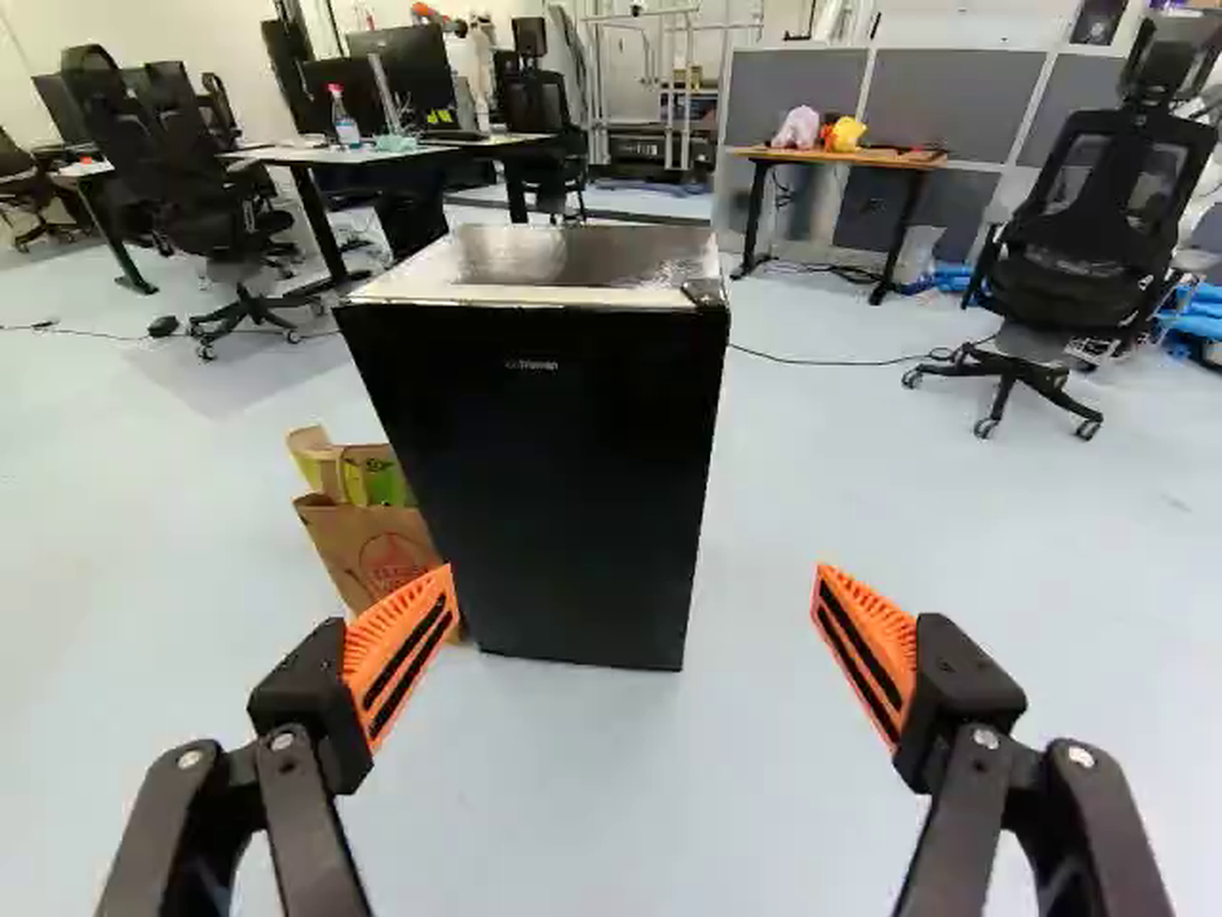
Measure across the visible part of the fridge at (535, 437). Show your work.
Physical span ≈ 44.0 cm
Endpoints: (383, 425), (710, 452)
Apparent span = √((710 − 383)² + (452 − 425)²) = 328 px
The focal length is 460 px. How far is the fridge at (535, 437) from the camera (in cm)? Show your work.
Distance = focal length × physical span ÷ apparent span = 460 × 44.0 ÷ 328 = 61.7 cm
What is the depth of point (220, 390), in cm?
197.7
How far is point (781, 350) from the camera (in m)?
2.14
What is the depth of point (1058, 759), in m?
0.10
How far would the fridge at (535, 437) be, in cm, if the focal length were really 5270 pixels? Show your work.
Distance = focal length × physical span ÷ apparent span = 5270 × 44.0 ÷ 328 = 707.0 cm
